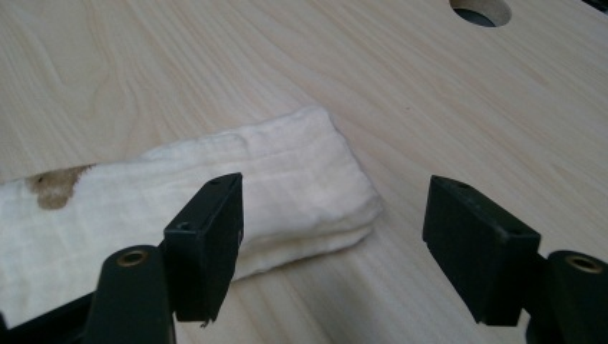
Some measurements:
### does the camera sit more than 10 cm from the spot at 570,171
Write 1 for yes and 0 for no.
1

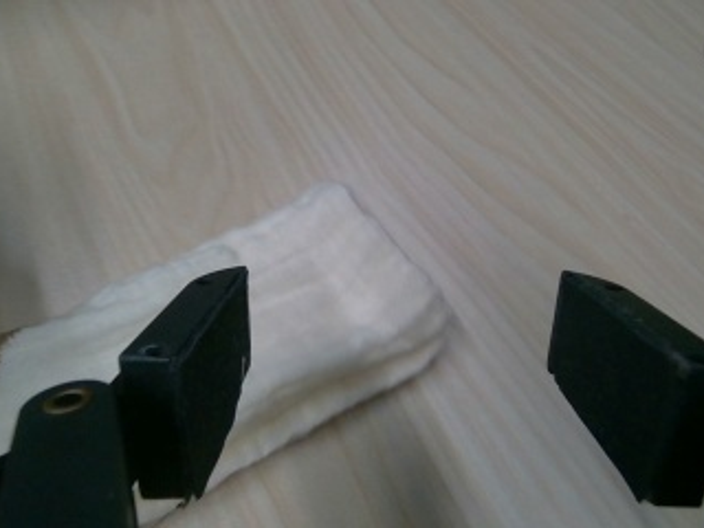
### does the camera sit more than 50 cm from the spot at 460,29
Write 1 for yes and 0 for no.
0

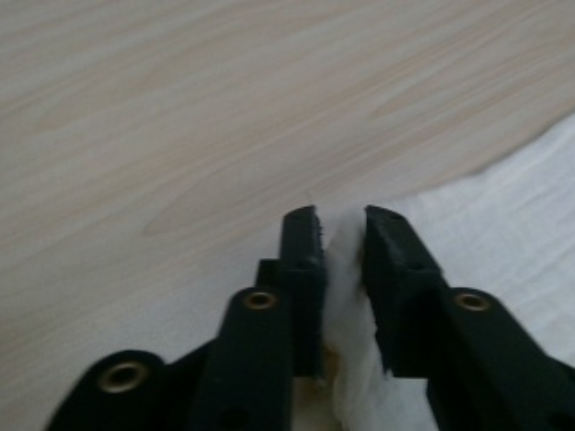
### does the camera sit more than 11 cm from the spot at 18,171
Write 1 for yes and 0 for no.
1

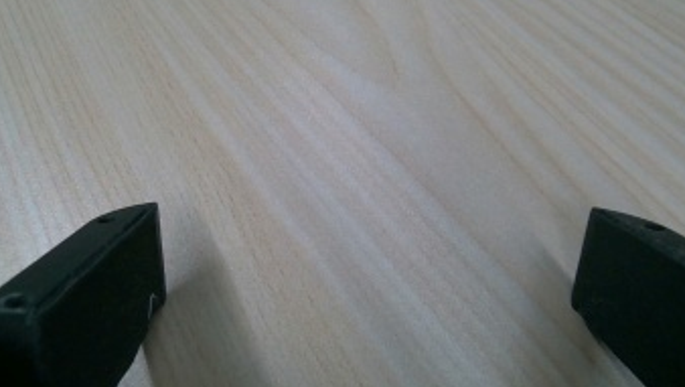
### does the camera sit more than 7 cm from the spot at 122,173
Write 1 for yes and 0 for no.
1

